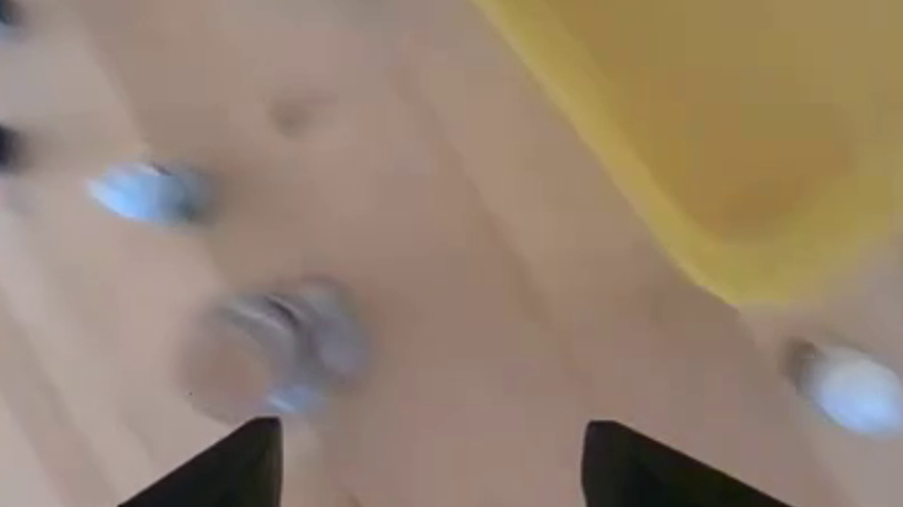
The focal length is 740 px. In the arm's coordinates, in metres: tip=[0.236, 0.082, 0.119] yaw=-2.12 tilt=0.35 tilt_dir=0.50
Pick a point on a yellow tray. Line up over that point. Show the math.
Yellow tray: at (803, 69)
Where the gripper would land: (533, 309)
Error right in the picture ≈ 0.069 m
Error up in the picture ≈ 0.071 m
Picture right, in the arm's axes = (cos(yaw), sin(yaw)) = (cos(-2.12), sin(-2.12)) = (-0.522, -0.853)
Picture up, in the arm's axes = (-sin(yaw), cos(yaw)) = (0.853, -0.522)
Move = error right × picture right + error up × picture up = 0.069 × (-0.522, -0.853) + 0.071 × (0.853, -0.522) = (0.025, -0.096) m
New position = tip + move = (0.236, 0.082) + (0.025, -0.096) = (0.261, -0.014) m
Length of the move = √(0.025² + (-0.096)²) = 0.099 m
Lined up before moving (within 0.02 m)? 0.099 ≥ 0.02, so no
